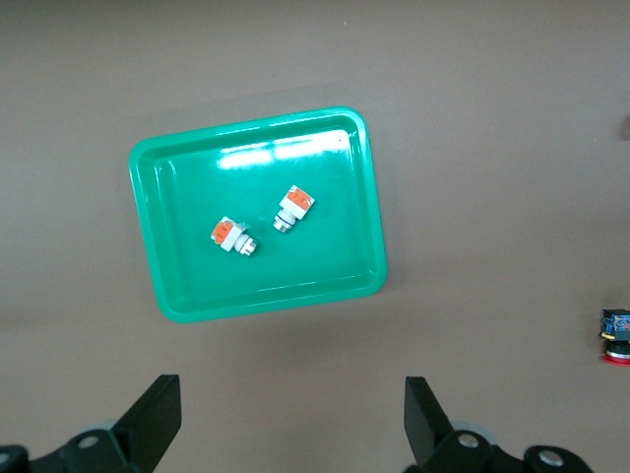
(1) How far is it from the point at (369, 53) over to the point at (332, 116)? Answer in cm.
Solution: approx 10.7 centimeters
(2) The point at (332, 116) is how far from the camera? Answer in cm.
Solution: Roughly 51.5 centimeters from the viewpoint.
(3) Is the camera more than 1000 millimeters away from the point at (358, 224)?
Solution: No.
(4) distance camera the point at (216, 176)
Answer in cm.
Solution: It's 55.1 centimeters away.
